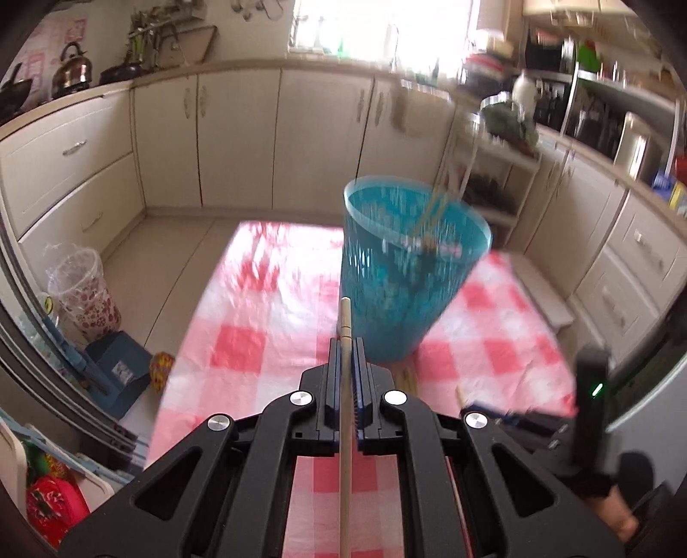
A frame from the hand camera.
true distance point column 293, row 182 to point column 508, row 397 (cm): 112.7
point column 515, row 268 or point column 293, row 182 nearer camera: point column 515, row 268
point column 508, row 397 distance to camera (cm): 25.1
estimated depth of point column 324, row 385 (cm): 8.6
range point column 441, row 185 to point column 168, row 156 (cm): 129.7
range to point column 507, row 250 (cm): 108.8
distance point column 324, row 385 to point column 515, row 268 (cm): 96.5
